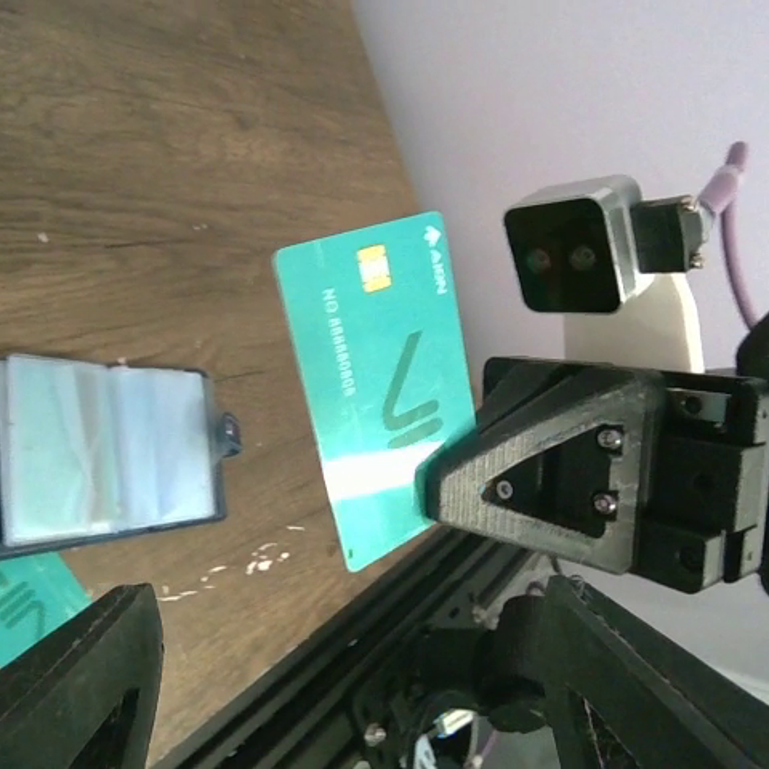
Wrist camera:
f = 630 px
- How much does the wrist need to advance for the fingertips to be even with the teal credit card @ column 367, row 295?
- 3.2in.
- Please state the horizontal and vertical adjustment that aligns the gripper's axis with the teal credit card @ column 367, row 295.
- 0.2in right, 1.0in up.
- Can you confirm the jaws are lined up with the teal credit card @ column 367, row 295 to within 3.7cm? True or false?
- true
